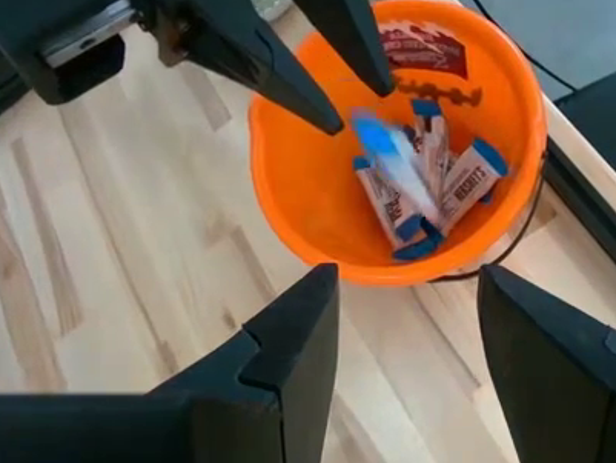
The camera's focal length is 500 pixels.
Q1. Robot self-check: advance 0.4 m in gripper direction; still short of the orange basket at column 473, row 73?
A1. no

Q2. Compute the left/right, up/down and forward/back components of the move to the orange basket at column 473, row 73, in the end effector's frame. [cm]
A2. It's 5.2 cm right, 2.4 cm up and 23.1 cm forward in the gripper's frame.

